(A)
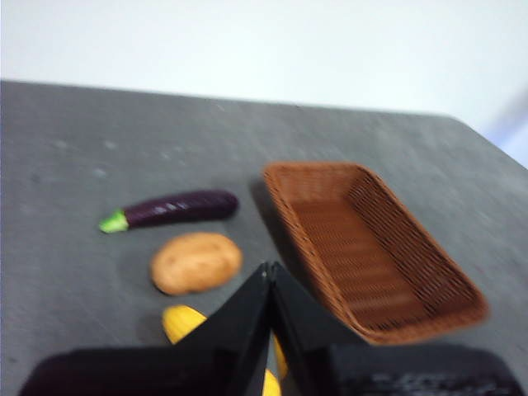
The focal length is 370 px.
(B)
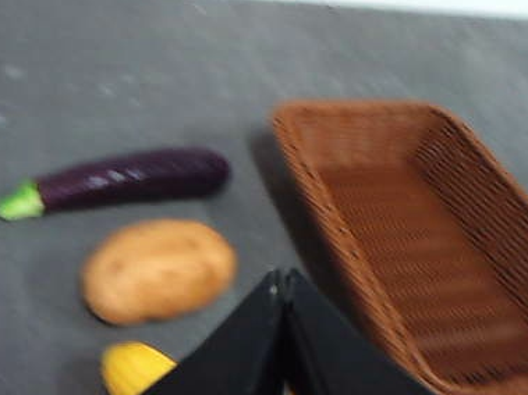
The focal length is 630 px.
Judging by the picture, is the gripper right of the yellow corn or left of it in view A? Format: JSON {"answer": "right"}
